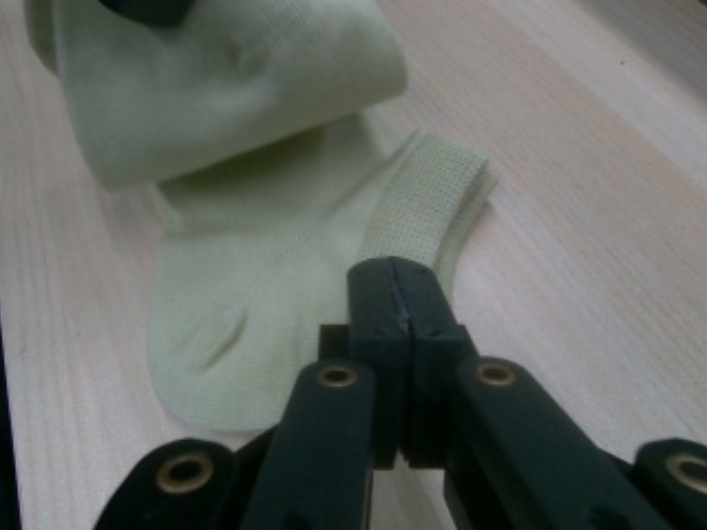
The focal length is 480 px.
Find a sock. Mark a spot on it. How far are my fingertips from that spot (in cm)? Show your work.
Where the fingertips would meet: pixel (379, 293), depth ≈ 11.2 cm
Sock: pixel (343, 195), depth ≈ 14.2 cm
Ahead = object depth - fingertip depth = 14.2 - 11.2 = 3.0 cm
Right of the fingertips ≈ -0.8 cm
Down from the fingertips ≈ -2.7 cm
Total distance = sqrt(ahead^2 + right^2 + down^2) = sqrt(3.0^2 + (-0.8)^2 + (-2.7)^2) = 4.1 cm
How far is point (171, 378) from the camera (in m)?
0.126
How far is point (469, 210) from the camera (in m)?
0.134
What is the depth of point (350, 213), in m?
0.135
